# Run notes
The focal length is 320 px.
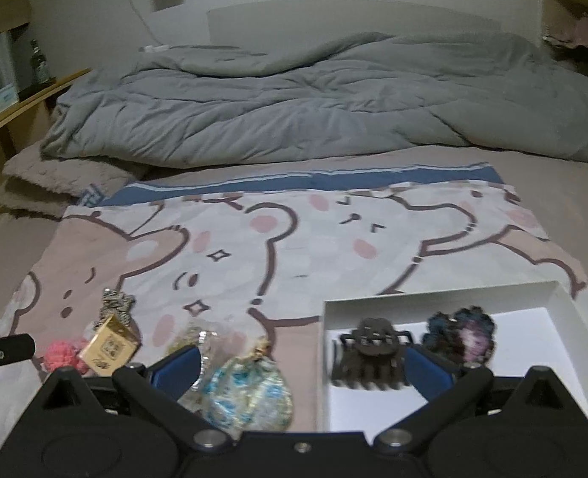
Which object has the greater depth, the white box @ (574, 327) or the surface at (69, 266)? the surface at (69, 266)
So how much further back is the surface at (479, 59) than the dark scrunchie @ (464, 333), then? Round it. about 0.54 m
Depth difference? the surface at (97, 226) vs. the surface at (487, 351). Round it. about 0.31 m
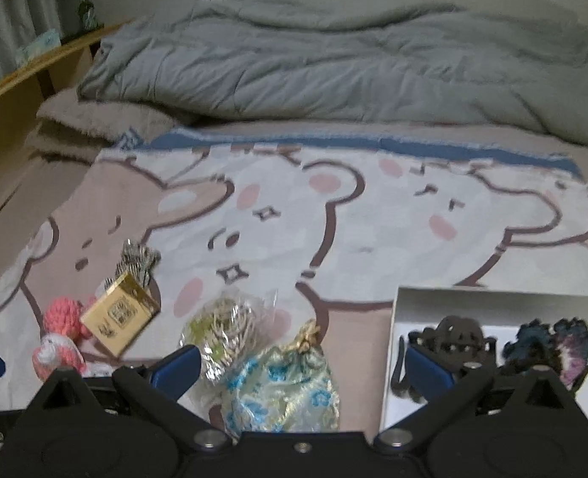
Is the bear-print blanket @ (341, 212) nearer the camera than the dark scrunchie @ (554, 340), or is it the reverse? the dark scrunchie
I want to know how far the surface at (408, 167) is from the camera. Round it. about 0.44 m
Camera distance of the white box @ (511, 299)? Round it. about 0.22 m
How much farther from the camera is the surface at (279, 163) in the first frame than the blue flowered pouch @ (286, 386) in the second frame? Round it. 0.51 m
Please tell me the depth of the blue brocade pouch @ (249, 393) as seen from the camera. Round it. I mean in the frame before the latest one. about 0.27 m
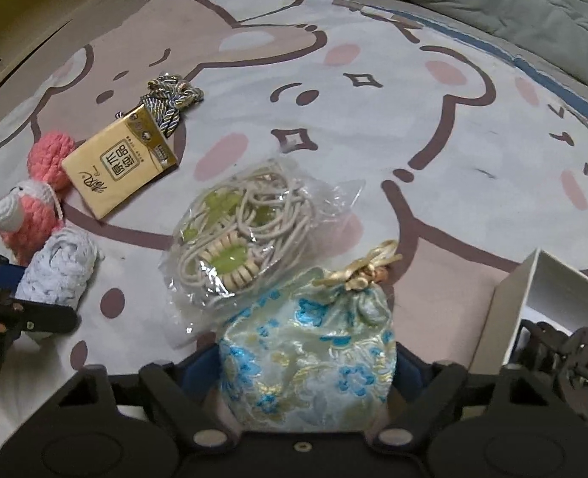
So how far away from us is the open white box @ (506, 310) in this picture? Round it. about 0.13 m
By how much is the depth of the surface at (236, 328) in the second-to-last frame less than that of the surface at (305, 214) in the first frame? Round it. 0.29 m
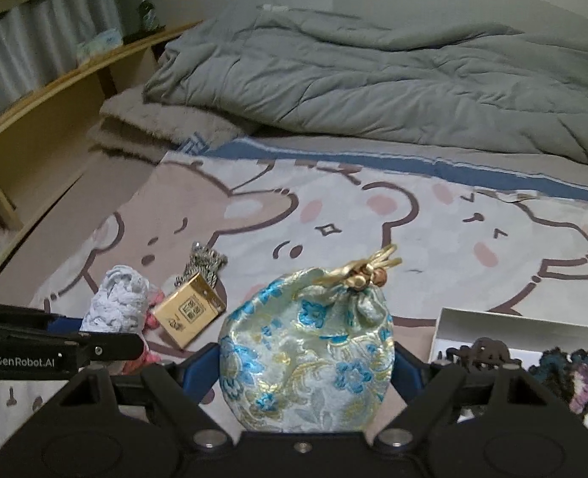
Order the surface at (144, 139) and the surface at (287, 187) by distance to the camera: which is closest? the surface at (287, 187)
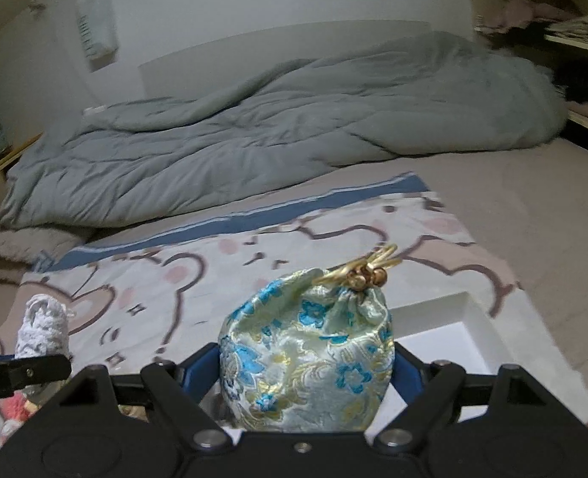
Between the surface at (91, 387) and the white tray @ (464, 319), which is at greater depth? the white tray @ (464, 319)
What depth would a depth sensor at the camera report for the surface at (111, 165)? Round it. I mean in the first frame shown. about 0.70 m
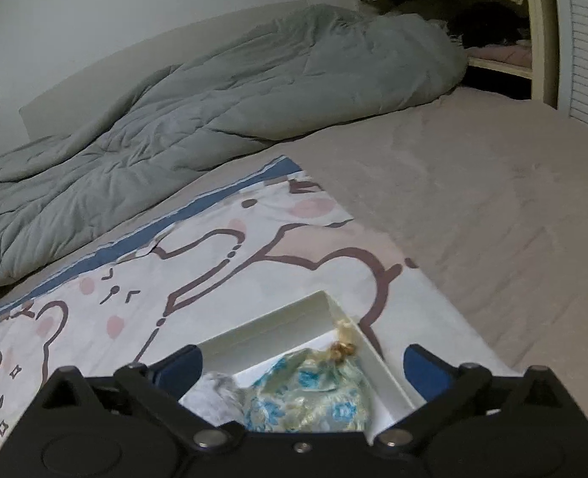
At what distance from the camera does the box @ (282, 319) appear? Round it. about 0.25 m
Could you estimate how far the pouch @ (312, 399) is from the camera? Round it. about 0.19 m
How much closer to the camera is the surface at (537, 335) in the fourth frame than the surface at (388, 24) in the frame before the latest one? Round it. 0.77 m
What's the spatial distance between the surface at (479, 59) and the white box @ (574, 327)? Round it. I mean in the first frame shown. about 0.94 m
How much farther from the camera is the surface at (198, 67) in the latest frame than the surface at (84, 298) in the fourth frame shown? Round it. 0.42 m
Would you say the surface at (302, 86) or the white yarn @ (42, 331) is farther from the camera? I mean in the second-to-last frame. the surface at (302, 86)
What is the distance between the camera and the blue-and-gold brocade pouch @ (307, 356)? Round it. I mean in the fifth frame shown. about 0.11 m
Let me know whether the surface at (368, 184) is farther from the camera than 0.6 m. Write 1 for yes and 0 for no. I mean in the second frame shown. 0
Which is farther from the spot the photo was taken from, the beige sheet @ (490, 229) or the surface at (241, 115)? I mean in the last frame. the surface at (241, 115)
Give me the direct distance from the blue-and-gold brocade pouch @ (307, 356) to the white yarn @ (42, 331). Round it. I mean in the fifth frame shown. about 0.19 m
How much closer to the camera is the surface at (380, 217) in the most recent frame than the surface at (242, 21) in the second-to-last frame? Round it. 0.56 m
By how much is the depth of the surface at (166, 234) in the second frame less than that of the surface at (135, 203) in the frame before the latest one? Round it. 0.32 m
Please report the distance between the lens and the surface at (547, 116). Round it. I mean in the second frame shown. about 0.51 m
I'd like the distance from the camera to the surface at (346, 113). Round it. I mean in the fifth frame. about 0.75 m
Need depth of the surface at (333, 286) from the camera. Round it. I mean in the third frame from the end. about 0.12 m
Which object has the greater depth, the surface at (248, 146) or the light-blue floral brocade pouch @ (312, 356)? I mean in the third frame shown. the surface at (248, 146)
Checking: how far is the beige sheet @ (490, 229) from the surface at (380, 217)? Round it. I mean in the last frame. about 0.15 m
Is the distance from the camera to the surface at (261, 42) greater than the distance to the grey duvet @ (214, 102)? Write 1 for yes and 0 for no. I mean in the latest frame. 1
